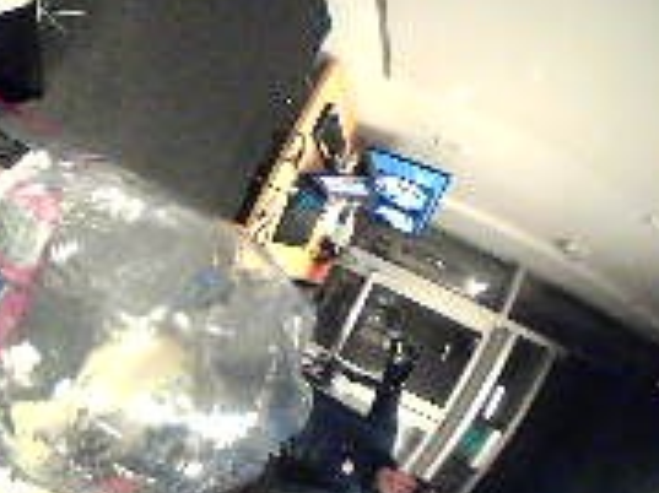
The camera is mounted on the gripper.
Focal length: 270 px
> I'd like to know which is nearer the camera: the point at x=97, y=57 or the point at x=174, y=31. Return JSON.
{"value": "point at x=97, y=57"}
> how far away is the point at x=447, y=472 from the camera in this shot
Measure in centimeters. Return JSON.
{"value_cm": 171.4}
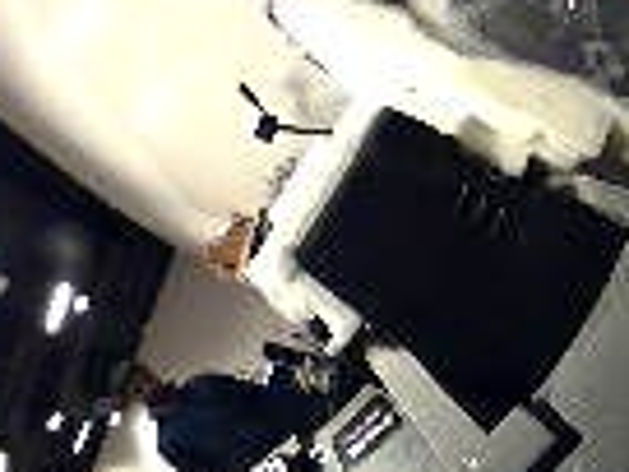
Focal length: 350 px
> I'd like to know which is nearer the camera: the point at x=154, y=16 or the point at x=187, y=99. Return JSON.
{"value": "point at x=154, y=16"}
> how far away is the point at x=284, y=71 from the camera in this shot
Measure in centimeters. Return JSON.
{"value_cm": 108.6}
